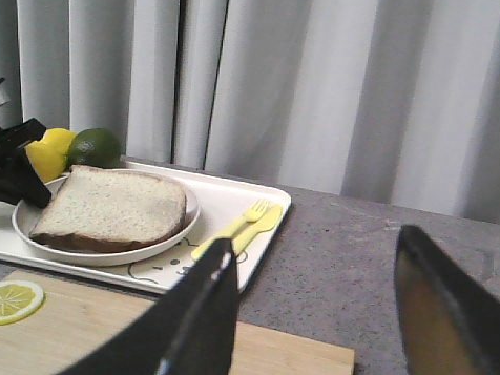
Would the bread be too wide to fit between fingers spread 10 in apart? Reply YES or NO. Answer: NO.
In the wrist camera image, does the tray located at (224, 198) need to be moved right or left to be at the bread? Answer: left
